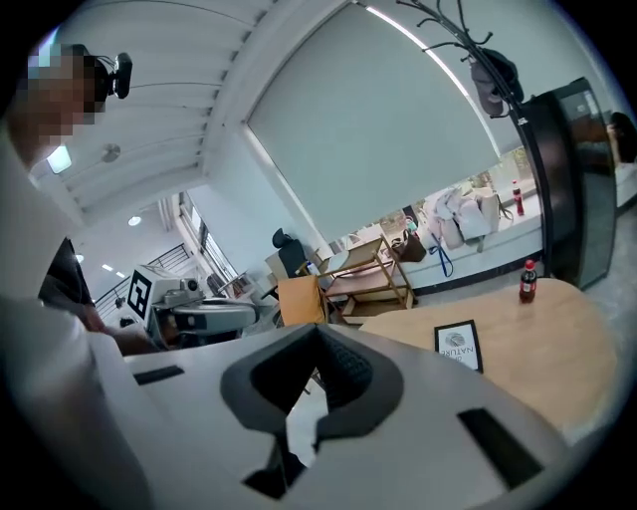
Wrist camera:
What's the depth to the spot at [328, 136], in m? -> 1.095 m
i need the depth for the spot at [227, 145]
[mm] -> 1434 mm
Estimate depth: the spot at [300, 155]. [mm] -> 1315 mm
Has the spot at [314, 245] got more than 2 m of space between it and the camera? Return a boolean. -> false
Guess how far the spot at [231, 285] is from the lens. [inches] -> 95.8 in
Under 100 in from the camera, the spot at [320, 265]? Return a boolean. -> true
